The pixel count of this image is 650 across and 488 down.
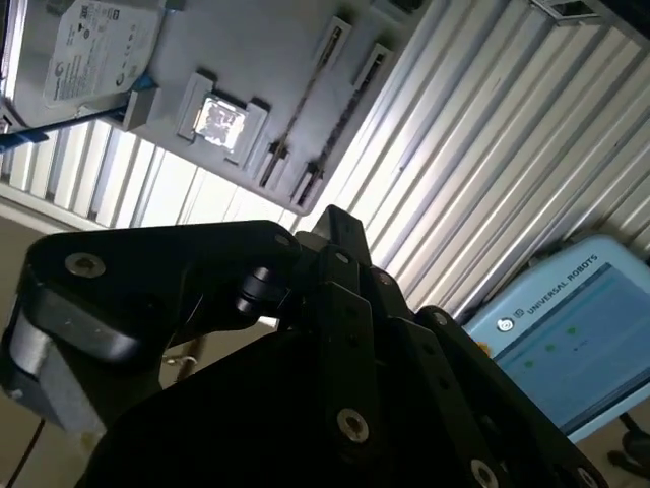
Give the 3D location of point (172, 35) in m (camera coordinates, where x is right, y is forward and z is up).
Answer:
(-0.116, 0.305, 0.159)

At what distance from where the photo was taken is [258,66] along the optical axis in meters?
0.315

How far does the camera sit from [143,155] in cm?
35.6

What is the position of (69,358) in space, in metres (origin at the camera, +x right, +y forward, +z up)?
(-0.042, 0.066, -0.019)

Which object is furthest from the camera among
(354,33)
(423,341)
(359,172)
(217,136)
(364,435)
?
(359,172)

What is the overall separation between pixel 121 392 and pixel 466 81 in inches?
13.33

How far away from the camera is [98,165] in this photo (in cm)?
36.1

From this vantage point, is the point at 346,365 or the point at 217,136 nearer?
the point at 346,365

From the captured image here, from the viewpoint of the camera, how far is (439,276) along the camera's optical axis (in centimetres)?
41.1

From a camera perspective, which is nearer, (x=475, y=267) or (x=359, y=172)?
(x=359, y=172)

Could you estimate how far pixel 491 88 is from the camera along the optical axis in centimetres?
32.8

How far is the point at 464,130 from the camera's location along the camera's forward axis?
34.4 centimetres

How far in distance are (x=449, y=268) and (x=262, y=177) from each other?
0.689 ft

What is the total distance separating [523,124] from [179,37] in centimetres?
29.0

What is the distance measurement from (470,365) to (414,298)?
1.084 ft

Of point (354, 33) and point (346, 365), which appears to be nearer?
point (346, 365)

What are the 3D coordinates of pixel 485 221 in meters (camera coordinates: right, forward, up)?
(0.155, 0.384, 0.021)

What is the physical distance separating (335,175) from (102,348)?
1.021 feet

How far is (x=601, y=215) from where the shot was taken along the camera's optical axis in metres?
0.380

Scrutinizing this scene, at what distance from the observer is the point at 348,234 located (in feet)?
0.478

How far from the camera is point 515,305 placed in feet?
1.280

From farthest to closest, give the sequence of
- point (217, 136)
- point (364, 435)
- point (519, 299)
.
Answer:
point (519, 299) > point (217, 136) > point (364, 435)

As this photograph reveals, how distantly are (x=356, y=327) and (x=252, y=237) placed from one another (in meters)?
0.038
